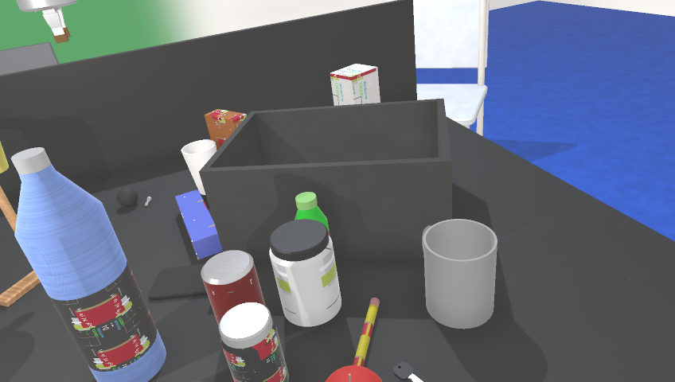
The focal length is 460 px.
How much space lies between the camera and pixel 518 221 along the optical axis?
78.9 centimetres

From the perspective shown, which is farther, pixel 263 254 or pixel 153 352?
pixel 263 254

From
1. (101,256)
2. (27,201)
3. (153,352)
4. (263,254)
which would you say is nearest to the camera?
(27,201)

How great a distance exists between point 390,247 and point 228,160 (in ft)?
1.022

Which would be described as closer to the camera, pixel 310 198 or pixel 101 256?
pixel 101 256

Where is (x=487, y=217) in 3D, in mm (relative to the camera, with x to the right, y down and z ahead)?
(262, 46, 811)

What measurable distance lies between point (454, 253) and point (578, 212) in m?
0.287

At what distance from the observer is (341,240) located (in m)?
0.743

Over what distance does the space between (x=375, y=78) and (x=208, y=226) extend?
1.476 feet

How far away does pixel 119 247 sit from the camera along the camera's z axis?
539 mm

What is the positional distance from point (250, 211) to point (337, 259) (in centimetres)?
16.2

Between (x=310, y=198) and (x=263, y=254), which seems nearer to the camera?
(x=310, y=198)

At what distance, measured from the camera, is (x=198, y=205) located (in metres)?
0.896

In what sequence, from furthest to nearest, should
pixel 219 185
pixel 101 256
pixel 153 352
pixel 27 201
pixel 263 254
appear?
pixel 263 254
pixel 219 185
pixel 153 352
pixel 101 256
pixel 27 201

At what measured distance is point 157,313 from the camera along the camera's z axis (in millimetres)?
700

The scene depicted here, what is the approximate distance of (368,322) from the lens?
61.5 cm

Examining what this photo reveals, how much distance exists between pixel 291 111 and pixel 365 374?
1.850 feet

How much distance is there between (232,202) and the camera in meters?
0.737

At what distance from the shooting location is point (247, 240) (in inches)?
30.40

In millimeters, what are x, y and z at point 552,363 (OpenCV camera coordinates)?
(250, 201, 541)

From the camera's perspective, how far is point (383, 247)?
738mm

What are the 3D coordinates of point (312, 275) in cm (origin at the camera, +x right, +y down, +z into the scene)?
(-3.2, 10.8, 59.0)

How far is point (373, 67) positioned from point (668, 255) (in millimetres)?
606
